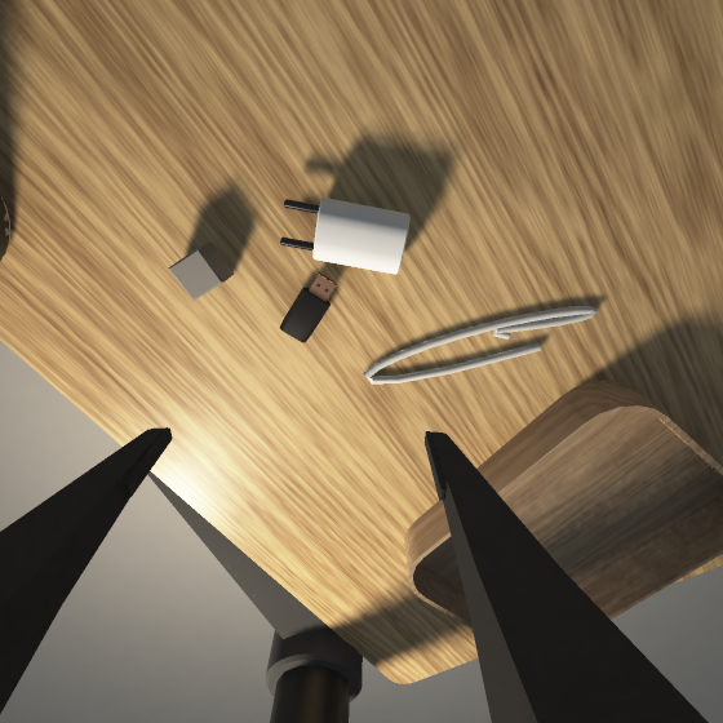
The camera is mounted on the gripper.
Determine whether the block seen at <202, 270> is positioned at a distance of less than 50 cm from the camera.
yes
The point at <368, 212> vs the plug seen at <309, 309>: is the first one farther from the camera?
no
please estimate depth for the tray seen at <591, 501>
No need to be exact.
around 30 cm
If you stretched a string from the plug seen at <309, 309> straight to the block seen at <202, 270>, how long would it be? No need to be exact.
around 6 cm
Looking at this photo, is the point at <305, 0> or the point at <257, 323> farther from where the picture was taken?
the point at <257, 323>
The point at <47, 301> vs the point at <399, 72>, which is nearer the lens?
the point at <399, 72>
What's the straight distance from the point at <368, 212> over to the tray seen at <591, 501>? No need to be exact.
around 26 cm
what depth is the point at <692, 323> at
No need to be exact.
around 25 cm
